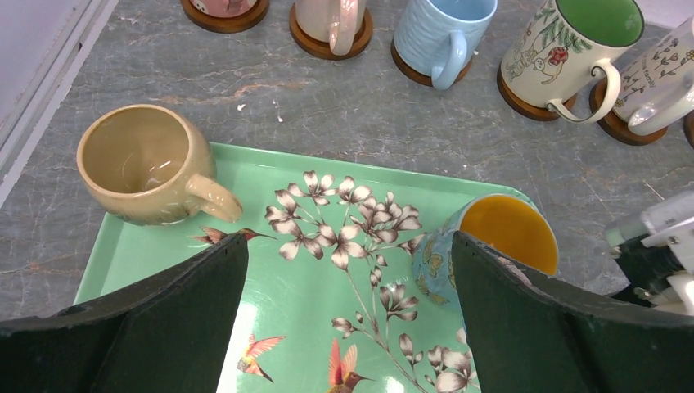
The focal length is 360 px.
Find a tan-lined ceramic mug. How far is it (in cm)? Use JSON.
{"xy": [146, 160], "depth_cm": 34.0}
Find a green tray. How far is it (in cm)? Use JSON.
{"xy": [312, 303], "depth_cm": 34.1}
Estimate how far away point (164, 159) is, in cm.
34.3
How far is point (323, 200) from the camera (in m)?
0.380
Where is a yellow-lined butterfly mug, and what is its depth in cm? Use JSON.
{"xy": [499, 217], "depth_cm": 30.5}
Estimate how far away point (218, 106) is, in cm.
40.3
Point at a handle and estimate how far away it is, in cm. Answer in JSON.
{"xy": [223, 206], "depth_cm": 29.7}
